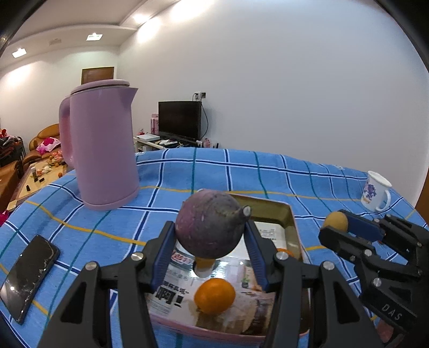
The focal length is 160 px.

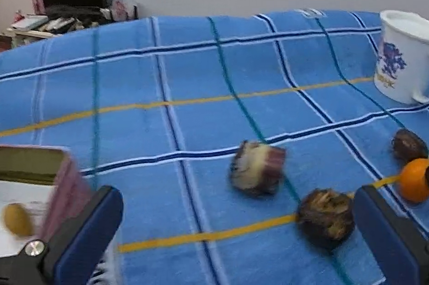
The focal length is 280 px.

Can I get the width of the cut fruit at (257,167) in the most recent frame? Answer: around 3.8 centimetres
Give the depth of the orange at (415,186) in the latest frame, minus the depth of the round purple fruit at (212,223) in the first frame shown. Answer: 8.6 centimetres
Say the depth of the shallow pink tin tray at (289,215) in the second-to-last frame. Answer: around 22.2 centimetres
